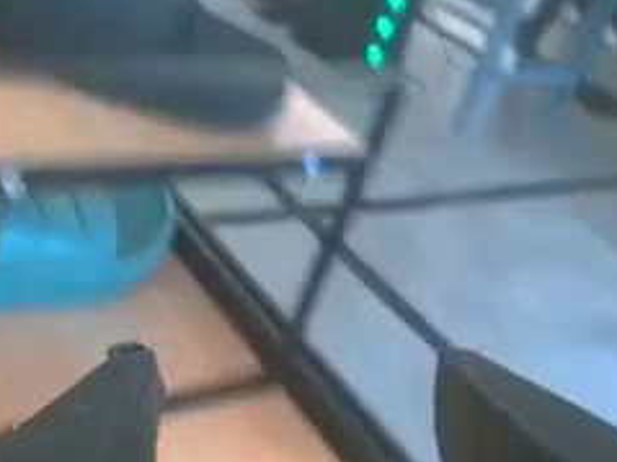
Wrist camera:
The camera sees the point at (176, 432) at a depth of 39 cm.
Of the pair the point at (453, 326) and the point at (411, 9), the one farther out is the point at (411, 9).
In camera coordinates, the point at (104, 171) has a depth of 29 cm.
